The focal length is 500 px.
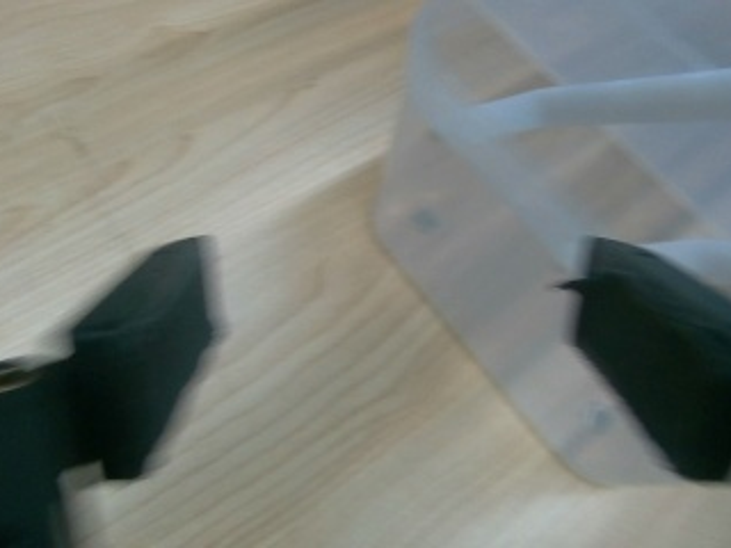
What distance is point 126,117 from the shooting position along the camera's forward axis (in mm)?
250

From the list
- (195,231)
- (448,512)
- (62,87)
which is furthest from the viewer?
(62,87)

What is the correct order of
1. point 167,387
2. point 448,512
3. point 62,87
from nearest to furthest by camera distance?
point 167,387 < point 448,512 < point 62,87

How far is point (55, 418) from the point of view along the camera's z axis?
0.063m

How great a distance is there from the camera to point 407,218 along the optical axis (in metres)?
0.212

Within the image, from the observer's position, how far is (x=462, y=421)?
0.212 m

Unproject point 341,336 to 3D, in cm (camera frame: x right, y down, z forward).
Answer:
(-1.1, 2.8, 22.0)

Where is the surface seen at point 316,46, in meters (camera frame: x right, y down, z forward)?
(-0.029, -0.135, 0.294)

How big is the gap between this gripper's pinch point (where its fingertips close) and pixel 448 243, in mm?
89

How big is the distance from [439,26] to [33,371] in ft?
0.471

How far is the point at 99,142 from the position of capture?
241 mm

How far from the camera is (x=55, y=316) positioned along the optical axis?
0.664 ft

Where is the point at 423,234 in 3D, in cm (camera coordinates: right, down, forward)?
(2.4, -1.7, 20.8)

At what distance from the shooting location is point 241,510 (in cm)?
18.4

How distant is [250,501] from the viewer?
18.6 cm

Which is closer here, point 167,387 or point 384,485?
point 167,387

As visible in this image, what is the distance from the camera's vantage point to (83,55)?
262mm

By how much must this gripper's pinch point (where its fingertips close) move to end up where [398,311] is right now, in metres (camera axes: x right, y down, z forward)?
(0.007, 0.010, 0.115)

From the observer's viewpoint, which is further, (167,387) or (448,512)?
(448,512)

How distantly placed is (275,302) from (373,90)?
0.470 feet

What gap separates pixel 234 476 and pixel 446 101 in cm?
15.5

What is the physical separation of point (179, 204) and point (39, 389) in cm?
18.4

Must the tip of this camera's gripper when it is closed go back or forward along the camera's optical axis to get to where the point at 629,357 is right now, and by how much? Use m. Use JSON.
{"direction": "back", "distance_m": 0.033}

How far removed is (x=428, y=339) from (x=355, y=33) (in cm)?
19.8

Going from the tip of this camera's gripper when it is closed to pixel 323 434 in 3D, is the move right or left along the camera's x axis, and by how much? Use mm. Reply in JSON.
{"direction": "left", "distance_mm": 25}

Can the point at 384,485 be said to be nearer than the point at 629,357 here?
No

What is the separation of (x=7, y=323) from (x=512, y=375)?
20.8 centimetres
